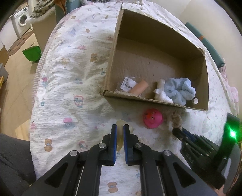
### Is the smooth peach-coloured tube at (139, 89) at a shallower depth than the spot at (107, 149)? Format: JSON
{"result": false}

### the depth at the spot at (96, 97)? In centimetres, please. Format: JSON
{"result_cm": 19.2}

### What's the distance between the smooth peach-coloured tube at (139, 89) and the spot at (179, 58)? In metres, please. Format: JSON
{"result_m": 0.219}

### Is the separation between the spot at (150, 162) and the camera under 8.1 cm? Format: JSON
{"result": true}

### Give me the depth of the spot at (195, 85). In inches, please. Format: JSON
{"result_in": 9.1}

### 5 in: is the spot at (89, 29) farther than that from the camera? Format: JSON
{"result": true}

